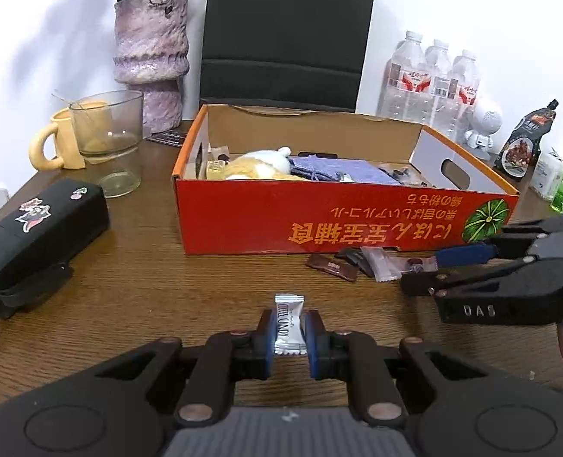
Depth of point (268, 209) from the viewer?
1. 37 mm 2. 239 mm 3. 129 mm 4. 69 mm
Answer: 2
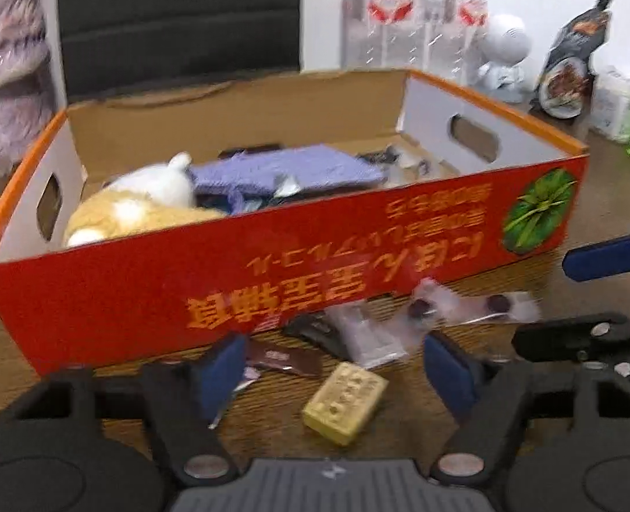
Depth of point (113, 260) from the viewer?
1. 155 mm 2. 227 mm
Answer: 1
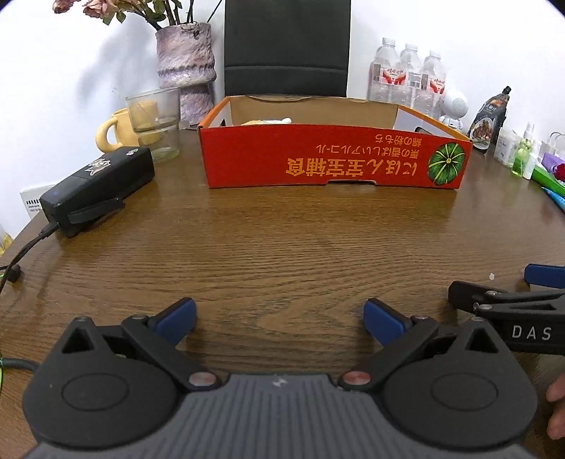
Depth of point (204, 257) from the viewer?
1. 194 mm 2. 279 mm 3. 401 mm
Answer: 1
